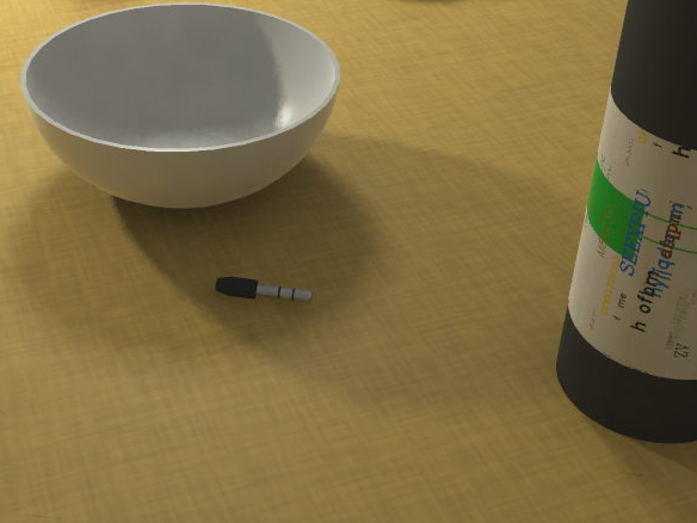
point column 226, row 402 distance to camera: 54.8 cm
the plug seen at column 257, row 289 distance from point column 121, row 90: 20.6 cm
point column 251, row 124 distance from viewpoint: 73.8 cm
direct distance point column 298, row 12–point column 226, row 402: 43.8 cm
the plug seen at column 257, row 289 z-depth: 60.6 cm
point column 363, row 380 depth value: 56.5 cm
